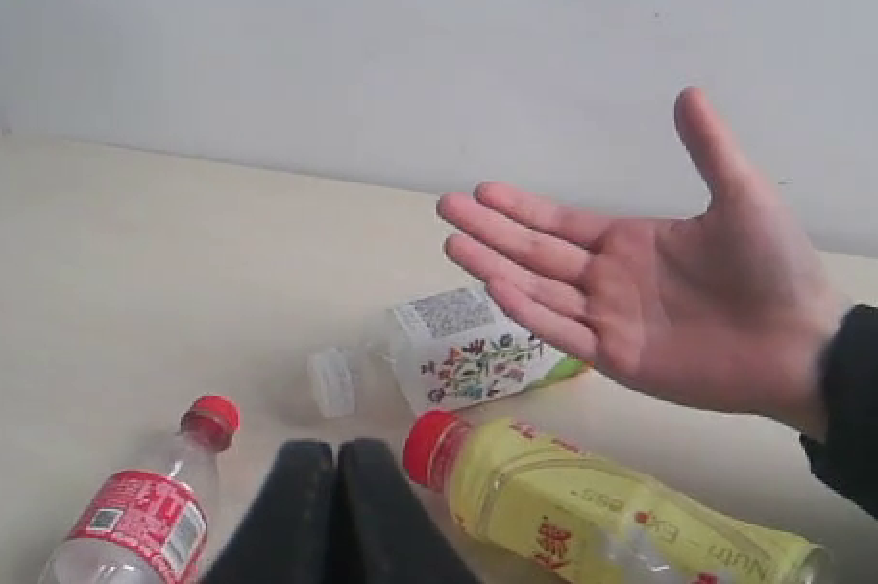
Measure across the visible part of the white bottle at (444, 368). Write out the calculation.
True size ≈ 6.9 cm
Endpoints: (425, 298), (455, 407)
Size in pixels = √((455 - 425)² + (407 - 298)²) = 113 px
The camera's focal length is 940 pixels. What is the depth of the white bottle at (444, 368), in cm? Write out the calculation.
Depth = focal length × true size / size in pixels = 940 × 6.9 / 113 = 57.4 cm
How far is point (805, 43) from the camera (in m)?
0.644
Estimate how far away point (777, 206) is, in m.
0.399
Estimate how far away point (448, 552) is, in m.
0.089
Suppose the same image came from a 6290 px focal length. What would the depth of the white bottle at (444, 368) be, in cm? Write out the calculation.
Depth = focal length × true size / size in pixels = 6290 × 6.9 / 113 = 384.1 cm
